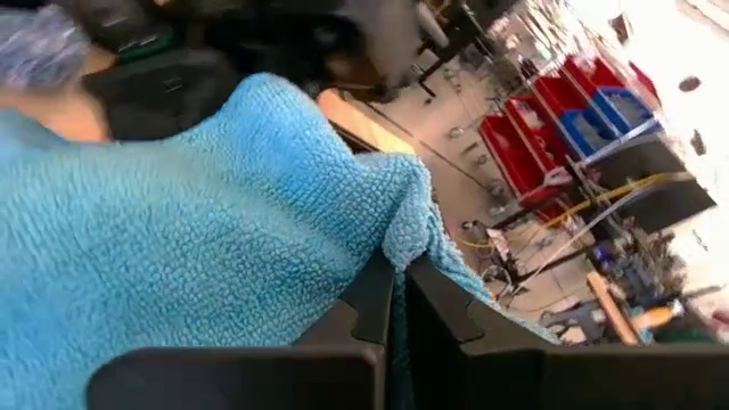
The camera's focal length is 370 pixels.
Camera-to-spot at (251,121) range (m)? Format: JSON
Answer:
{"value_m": 0.110}
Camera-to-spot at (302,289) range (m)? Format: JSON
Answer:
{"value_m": 0.102}
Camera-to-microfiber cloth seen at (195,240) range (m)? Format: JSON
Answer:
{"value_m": 0.097}
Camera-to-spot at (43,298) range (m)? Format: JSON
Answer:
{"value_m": 0.088}
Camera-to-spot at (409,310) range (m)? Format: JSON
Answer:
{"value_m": 0.087}
